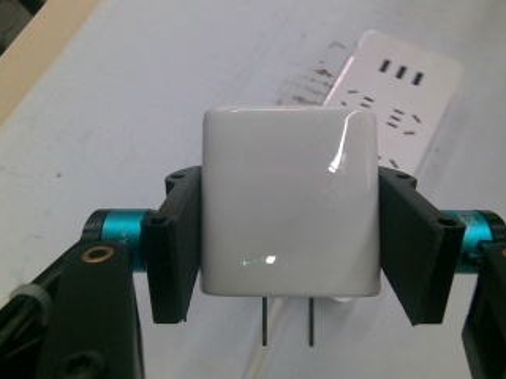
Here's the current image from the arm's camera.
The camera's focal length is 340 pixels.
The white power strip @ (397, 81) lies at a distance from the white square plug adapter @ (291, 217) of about 23.9 centimeters.
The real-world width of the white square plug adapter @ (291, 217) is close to 4.8 centimeters.
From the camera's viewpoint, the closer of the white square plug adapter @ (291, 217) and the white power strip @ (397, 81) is the white square plug adapter.
